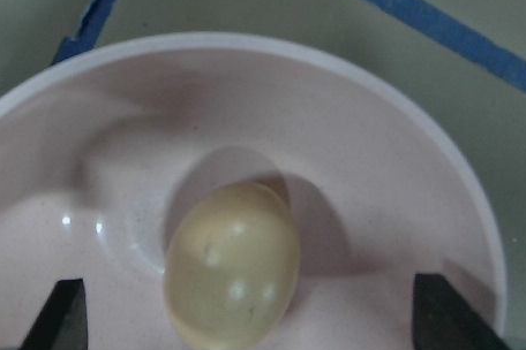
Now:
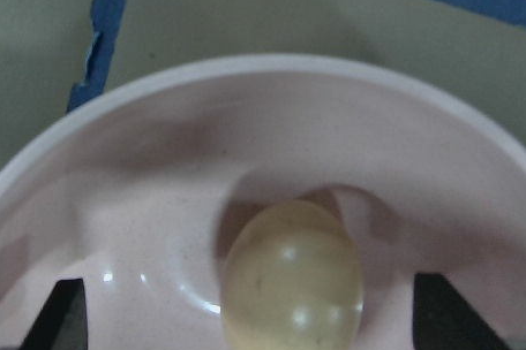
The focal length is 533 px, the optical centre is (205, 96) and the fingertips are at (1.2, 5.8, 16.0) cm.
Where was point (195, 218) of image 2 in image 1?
[155, 185]
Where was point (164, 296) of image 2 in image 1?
[111, 254]
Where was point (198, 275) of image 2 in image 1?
[147, 239]
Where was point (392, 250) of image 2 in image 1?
[329, 244]
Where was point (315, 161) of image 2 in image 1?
[276, 151]
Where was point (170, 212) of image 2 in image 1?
[132, 175]
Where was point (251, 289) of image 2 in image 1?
[199, 254]
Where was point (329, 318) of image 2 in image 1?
[264, 293]
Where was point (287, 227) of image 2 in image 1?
[241, 204]
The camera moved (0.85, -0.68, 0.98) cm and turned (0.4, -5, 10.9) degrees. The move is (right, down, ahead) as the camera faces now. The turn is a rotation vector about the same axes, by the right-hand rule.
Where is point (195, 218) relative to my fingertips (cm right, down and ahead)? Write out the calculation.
Match in image 1: (155, 185)
Lens distortion: small
Without the rotation = (155, 185) rotated by (-0.4, 5, -10.9) degrees = (219, 192)
Shift in y = 192 − 218 = -26 px
Pixels from centre = 192 − 96 = 96 px
Depth = (focal length × move down − pixels from centre × move ahead) ÷ shift = (533 × (-0.68) − 96 × 0.98) ÷ (-26) = (-362.44 − 94.08) ÷ (-26) = -456.52 ÷ (-26) = 17.6 cm
Right of the camera = (x − centre x) × depth ÷ focal length = (195 − 205) × 17.6 ÷ 533 = -0.3 cm
Down from the camera = (y − centre y) × depth ÷ focal length = (218 − 96) × 17.6 ÷ 533 = 4.0 cm
Offset = (right, down, depth) − fingertips = (-0.3, 4.0, 17.6) − (1.2, 5.8, 16.0) = (-1.5, -1.8, 1.6) cm
Between the fingers? no
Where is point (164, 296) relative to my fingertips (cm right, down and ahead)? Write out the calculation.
Match in image 1: (111, 254)
Lens distortion: small
Without the rotation = (111, 254) rotated by (-0.4, 5, -10.9) degrees = (189, 267)
Shift in y = 267 − 296 = -29 px
Pixels from centre = 267 − 96 = 171 px
Depth = (focal length × move down − pixels from centre × move ahead) ÷ shift = (533 × (-0.68) − 171 × 0.98) ÷ (-29) = (-362.44 − 167.58) ÷ (-29) = -530.02 ÷ (-29) = 18.3 cm
Right of the camera = (x − centre x) × depth ÷ focal length = (164 − 205) × 18.3 ÷ 533 = -1.4 cm
Down from the camera = (y − centre y) × depth ÷ focal length = (296 − 96) × 18.3 ÷ 533 = 6.9 cm
Offset = (right, down, depth) − fingertips = (-1.4, 6.9, 18.3) − (1.2, 5.8, 16.0) = (-2.6, 1.1, 2.3) cm
Between the fingers? no
